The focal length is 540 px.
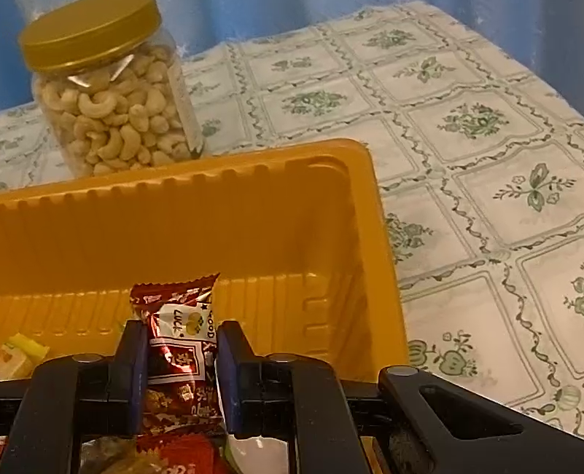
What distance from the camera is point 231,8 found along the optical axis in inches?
24.67

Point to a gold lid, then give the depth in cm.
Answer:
(91,28), 28.8 cm

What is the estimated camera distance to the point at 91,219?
281mm

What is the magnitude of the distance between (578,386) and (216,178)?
203mm

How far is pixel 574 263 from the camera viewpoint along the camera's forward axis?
271 millimetres

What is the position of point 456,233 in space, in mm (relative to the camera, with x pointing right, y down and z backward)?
(95, -1, -305)

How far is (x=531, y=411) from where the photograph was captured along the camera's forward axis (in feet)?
0.72

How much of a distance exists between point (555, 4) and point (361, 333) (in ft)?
2.37

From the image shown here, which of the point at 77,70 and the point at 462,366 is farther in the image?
the point at 77,70

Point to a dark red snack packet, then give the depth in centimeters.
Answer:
[176,320], 13.5 centimeters

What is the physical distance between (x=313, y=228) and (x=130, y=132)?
134 millimetres

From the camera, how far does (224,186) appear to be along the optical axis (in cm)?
26.9

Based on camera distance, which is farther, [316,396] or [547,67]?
[547,67]

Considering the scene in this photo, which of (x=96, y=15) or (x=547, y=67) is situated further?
(x=547, y=67)

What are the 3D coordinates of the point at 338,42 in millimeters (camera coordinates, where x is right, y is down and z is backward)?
(53, -196, -533)

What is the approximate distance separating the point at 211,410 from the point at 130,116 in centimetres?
23.7

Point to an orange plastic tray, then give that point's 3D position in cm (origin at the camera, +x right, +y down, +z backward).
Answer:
(154, 218), at (-7.1, -1.0, -28.0)

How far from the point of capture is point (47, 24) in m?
0.31

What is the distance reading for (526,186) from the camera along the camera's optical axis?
319mm

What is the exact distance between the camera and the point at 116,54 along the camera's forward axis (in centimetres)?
30.0
